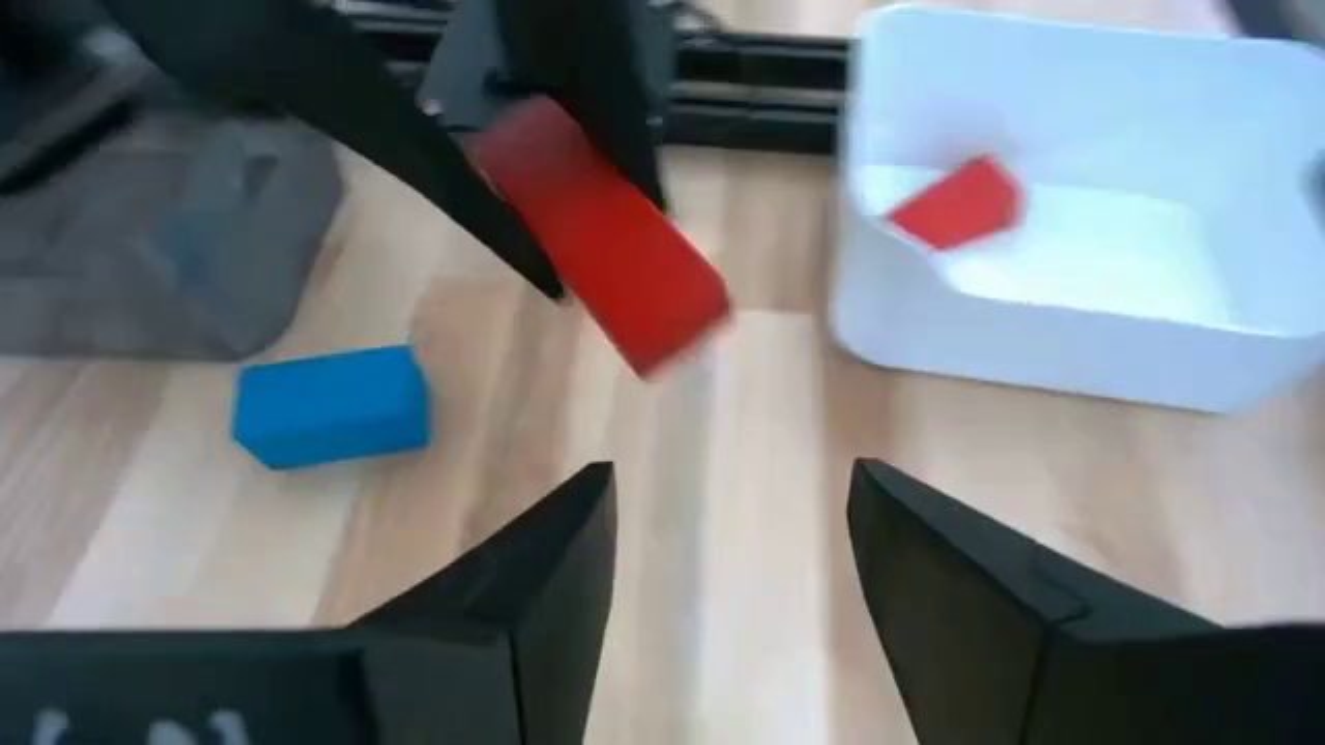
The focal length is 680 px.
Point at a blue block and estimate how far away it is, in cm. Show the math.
Position in the image: (332, 404)
Opposite edges: (322, 354), (338, 460)
Apparent size = sqrt((338 - 322)^2 + (460 - 354)^2) = 107 px
Physical size: about 4.0 cm
Depth = focal length * physical size / apparent size = 680 * 4.0 / 107 = 25.4 cm
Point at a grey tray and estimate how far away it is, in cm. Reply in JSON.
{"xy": [168, 228], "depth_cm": 21.9}
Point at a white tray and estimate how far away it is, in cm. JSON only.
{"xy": [1077, 228], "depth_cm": 32.7}
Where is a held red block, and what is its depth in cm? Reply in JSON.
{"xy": [601, 234], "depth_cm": 14.8}
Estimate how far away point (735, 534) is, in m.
0.245
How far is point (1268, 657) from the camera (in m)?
0.039
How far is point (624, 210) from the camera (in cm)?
14.9
